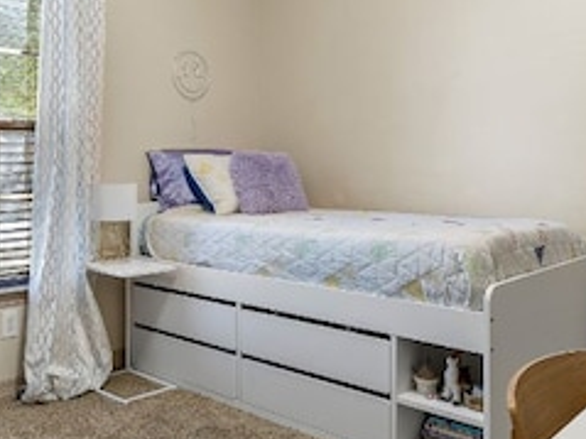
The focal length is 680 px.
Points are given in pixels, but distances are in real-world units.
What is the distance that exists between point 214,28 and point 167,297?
1652mm

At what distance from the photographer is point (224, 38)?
4022 mm

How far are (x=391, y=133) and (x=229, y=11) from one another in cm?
127

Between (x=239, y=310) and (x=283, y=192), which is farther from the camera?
(x=283, y=192)

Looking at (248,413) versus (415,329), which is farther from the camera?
(248,413)

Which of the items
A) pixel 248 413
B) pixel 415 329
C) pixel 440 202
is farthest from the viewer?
pixel 440 202

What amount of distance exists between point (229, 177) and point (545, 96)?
1553 millimetres

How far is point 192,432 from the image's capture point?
275cm

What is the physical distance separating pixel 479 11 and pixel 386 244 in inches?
58.4

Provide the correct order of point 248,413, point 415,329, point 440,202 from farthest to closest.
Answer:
point 440,202 > point 248,413 > point 415,329

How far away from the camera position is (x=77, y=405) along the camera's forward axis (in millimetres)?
3024

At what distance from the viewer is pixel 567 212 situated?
3125 millimetres

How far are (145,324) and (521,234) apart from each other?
185cm

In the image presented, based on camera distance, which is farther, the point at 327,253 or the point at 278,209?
the point at 278,209

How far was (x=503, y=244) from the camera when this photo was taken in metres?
2.49

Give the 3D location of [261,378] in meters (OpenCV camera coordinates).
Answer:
(-0.14, 0.66, 2.91)

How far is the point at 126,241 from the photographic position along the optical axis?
3484 millimetres

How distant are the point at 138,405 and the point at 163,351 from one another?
0.37 m

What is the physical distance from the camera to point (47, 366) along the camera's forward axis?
305cm

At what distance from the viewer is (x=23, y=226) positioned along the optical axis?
10.3 feet

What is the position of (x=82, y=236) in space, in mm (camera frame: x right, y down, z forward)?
(-1003, 72, 3187)

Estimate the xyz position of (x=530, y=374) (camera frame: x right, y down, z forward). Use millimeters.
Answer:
(396, 255, 1200)

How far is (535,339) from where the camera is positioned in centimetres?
253
